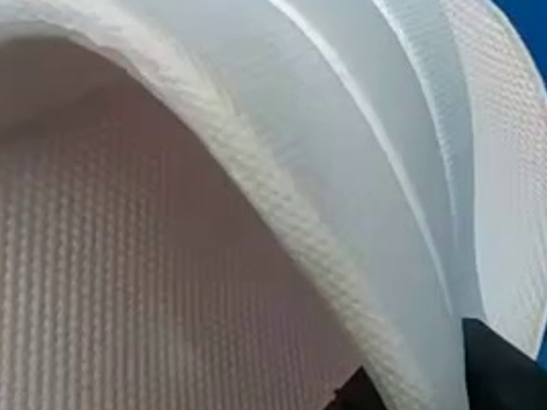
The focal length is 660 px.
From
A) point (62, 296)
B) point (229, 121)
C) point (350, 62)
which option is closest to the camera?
point (229, 121)

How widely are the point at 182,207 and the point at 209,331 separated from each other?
2.7 centimetres

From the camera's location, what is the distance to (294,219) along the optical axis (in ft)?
0.24

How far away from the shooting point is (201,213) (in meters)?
0.14

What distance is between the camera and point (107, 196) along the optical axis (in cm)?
13.1

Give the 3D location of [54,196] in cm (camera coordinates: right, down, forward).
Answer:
(-3.9, -0.1, 12.8)

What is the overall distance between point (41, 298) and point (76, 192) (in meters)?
0.02

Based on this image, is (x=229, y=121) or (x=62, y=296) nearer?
(x=229, y=121)

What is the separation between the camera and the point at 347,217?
0.08 metres

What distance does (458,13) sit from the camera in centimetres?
14.7

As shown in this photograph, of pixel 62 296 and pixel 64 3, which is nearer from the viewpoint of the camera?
pixel 64 3

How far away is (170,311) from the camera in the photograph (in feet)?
0.46

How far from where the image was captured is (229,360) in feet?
0.47

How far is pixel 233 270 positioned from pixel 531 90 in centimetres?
8.1

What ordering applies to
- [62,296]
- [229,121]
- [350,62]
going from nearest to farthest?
[229,121] < [350,62] < [62,296]

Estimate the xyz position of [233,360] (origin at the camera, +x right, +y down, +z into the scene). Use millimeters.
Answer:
(-8, 33, 142)

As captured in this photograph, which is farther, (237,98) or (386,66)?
(386,66)

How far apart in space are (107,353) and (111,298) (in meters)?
0.01

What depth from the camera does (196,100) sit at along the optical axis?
72 millimetres

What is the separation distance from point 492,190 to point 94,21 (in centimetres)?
10.2

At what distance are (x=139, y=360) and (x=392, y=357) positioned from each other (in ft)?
0.26

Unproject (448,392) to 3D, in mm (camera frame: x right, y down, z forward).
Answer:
(20, 22, 73)

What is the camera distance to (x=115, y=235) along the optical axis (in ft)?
0.44
